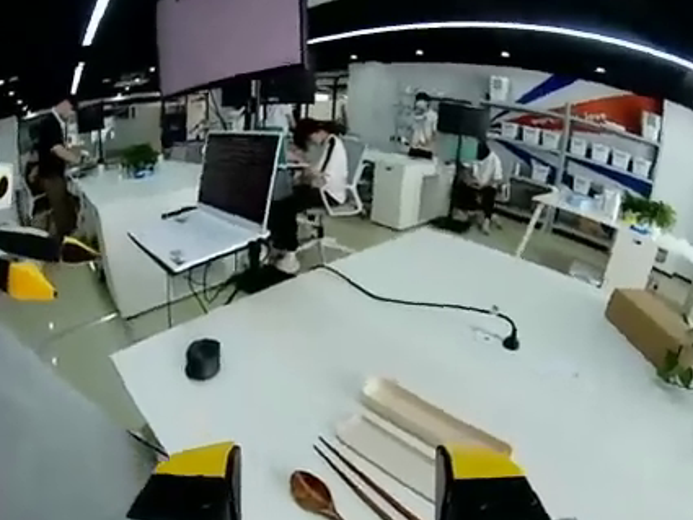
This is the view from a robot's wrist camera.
Is the white table located at [281, 387] at less than 23 cm from the camera? True or false? -> False.
Is the wooden spoon located at [310, 491] at less than 70 cm from the camera? True or false? -> True.
Is point [586, 315] at less than 200 cm from the camera? True or false? -> True.
Is point [401, 286] at less than 60 cm from the camera? True or false? -> False.
Is point [568, 158] at less than 1100 cm from the camera? True or false? -> True.
Is point [121, 284] at less than 160 cm from the camera? True or false? -> False.
Who's closer to the camera, point [414, 85] or point [550, 83]? Reply in plain English. -> Looks like point [550, 83].
How far away from the viewer does point [400, 269] sit? Reply in plain English. -> I'd estimate 100.5 cm.
